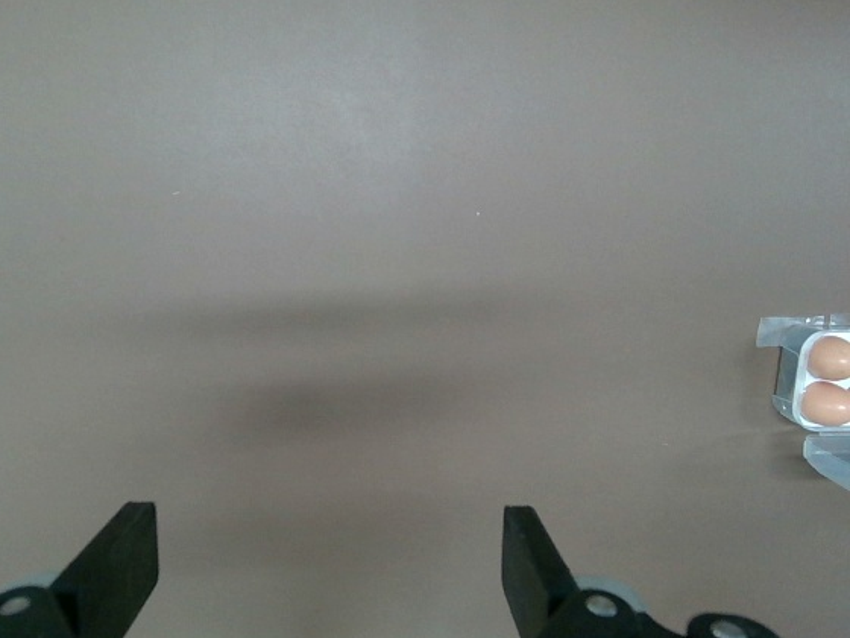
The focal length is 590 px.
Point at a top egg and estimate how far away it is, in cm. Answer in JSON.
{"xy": [827, 363], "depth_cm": 55.1}
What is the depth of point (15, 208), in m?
0.514
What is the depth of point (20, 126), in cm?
50.3
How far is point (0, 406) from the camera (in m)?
0.543
